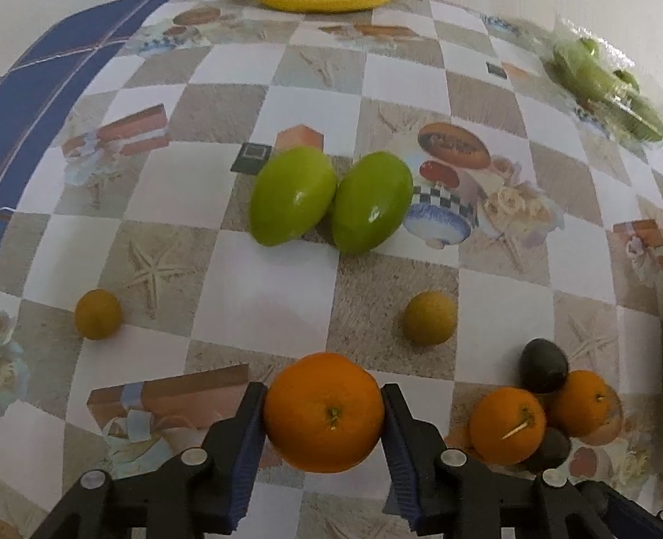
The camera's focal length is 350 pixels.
Tell me the distance from the viewpoint to the surface at [425, 156].
0.213 m

Give me the depth of the surface at [182, 332].
0.160 m

how far between the surface at [216, 41] and the surface at [182, 332]
0.261 m

I'd like to know which is nearer the camera: the surface at [484, 501] or the surface at [176, 179].
the surface at [484, 501]

Which would the camera see as farther away: the surface at [216, 41] or the surface at [408, 505]?
the surface at [216, 41]

Tell me the distance from the viewpoint to the surface at [190, 100].
0.222 m

